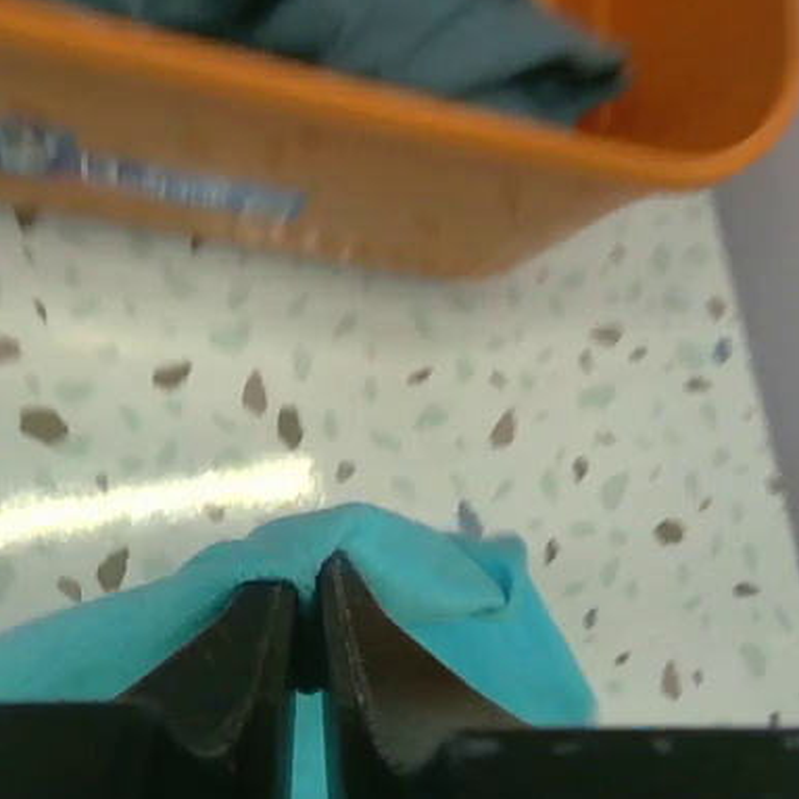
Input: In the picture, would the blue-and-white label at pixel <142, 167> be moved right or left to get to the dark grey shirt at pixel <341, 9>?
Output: right
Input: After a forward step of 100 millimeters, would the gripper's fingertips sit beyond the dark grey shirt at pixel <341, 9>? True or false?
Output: False
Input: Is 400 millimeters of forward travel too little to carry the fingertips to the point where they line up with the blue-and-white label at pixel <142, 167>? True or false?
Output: False
